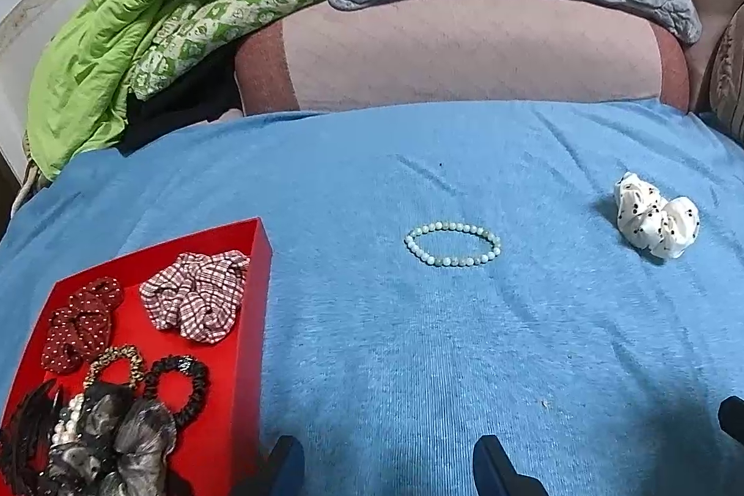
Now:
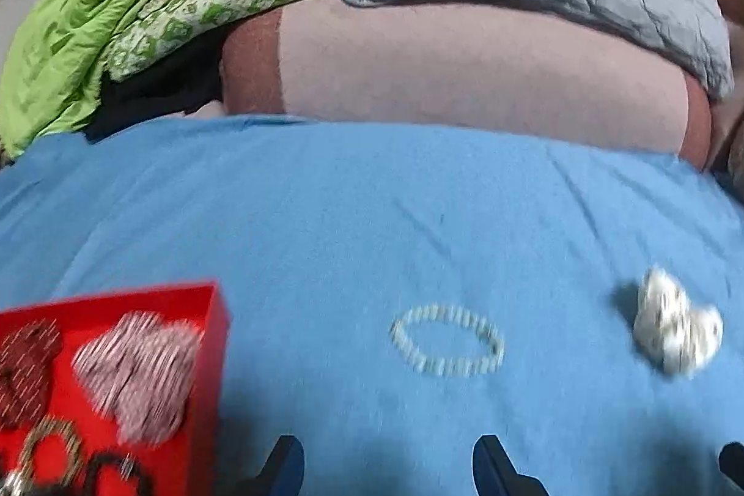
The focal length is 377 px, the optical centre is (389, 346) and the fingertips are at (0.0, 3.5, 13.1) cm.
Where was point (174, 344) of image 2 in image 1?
[226, 260]
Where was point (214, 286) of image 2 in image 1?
[258, 220]
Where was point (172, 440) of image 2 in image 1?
[226, 336]
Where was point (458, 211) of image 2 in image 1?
[453, 159]
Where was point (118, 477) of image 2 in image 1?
[178, 373]
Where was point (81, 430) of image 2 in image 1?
[141, 352]
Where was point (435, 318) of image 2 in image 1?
[441, 229]
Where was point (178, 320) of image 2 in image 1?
[228, 251]
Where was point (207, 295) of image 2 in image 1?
[253, 226]
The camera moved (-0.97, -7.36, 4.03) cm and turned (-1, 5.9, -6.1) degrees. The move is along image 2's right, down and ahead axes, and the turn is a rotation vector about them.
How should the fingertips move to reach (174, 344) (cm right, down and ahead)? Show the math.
Match in image 1: (226, 260)
Lens distortion: too large to triangulate
Depth ≈ 18.2 cm
Right of the camera ≈ -11.8 cm
Down from the camera ≈ -0.1 cm
Offset = (right, down, depth) - fingertips = (-11.8, -0.1, 18.2) - (0.0, 3.5, 13.1) = (-11.8, -3.6, 5.1) cm
Would closing now pinch that exact spot? no
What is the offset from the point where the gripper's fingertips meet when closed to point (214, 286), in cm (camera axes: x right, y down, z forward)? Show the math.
Match in image 1: (258, 220)
Lens distortion: too large to triangulate
Depth ≈ 20.5 cm
Right of the camera ≈ -10.4 cm
Down from the camera ≈ -3.6 cm
Offset = (right, down, depth) - fingertips = (-10.4, -3.6, 20.5) - (0.0, 3.5, 13.1) = (-10.4, -7.1, 7.4) cm
Would closing now pinch that exact spot? no
